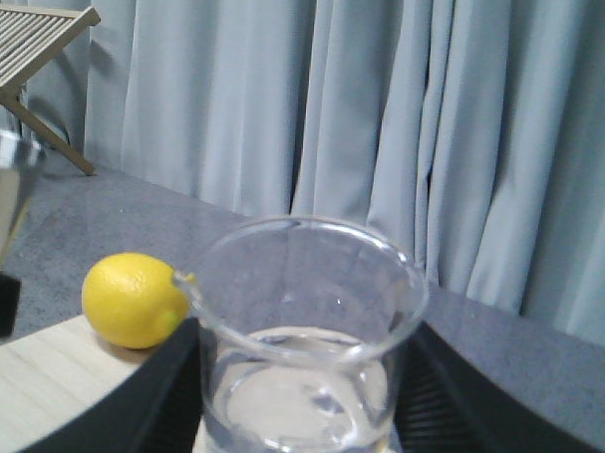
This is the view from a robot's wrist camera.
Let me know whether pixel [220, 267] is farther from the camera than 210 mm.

no

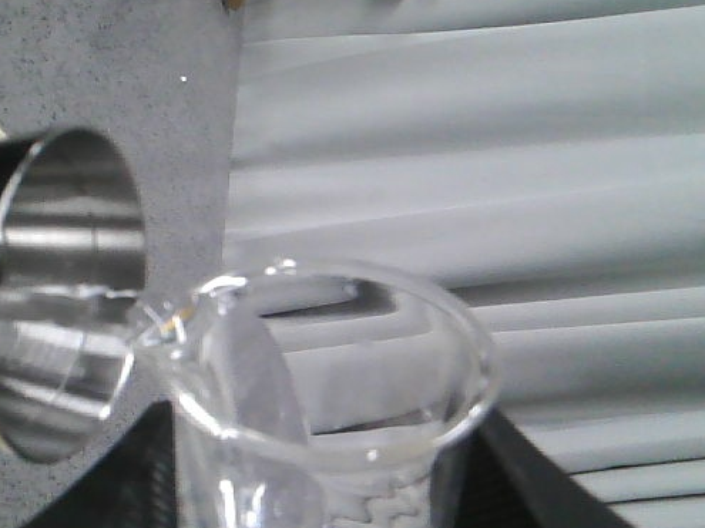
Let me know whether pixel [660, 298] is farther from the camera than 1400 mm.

no

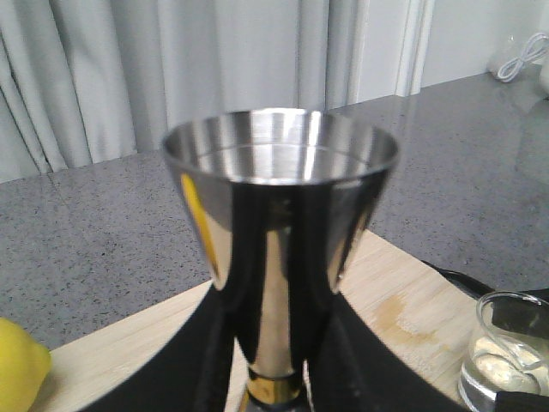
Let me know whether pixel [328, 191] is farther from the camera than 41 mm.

yes

